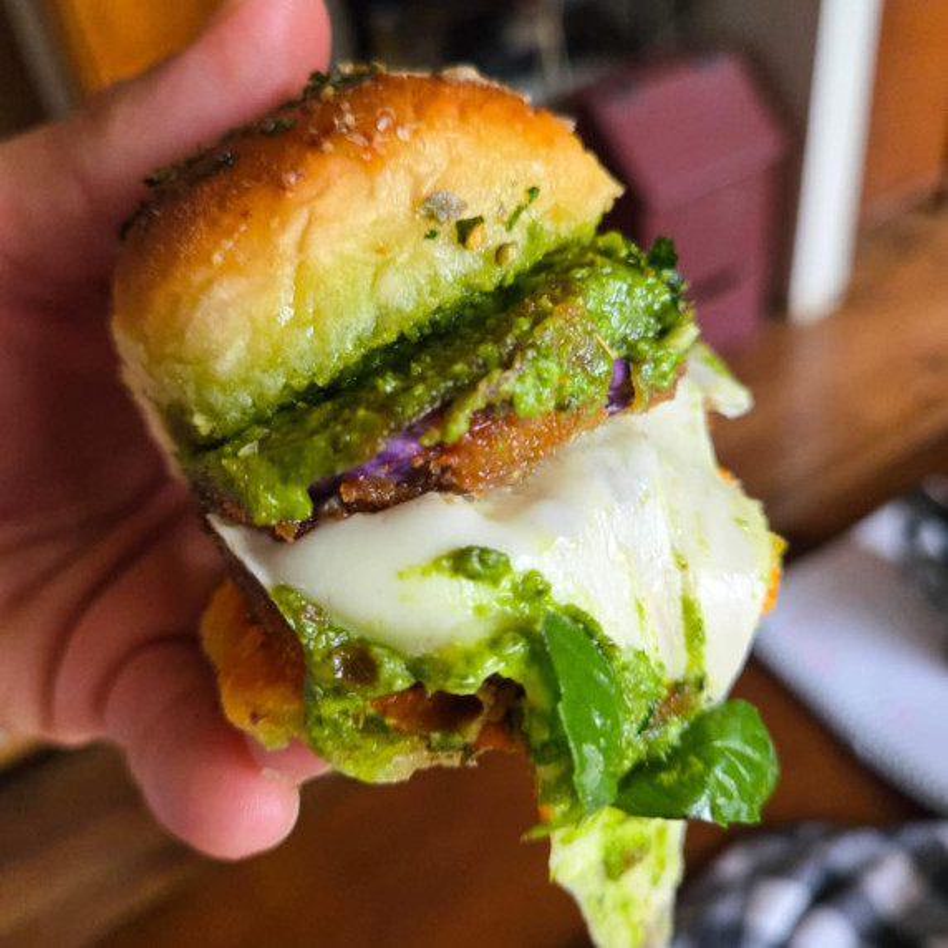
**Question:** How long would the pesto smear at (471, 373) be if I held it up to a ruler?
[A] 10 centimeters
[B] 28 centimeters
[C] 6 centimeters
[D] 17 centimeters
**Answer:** C

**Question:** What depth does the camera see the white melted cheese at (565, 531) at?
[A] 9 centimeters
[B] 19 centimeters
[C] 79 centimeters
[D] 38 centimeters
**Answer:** B

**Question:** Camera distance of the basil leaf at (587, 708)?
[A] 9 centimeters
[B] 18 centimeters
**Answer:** B

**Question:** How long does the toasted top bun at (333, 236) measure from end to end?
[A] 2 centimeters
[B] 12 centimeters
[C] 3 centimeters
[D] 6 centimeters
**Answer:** D

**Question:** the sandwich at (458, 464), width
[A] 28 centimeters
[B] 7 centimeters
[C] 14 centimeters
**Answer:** B

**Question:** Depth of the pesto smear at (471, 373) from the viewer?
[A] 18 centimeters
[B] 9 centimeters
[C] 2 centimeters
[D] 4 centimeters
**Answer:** A

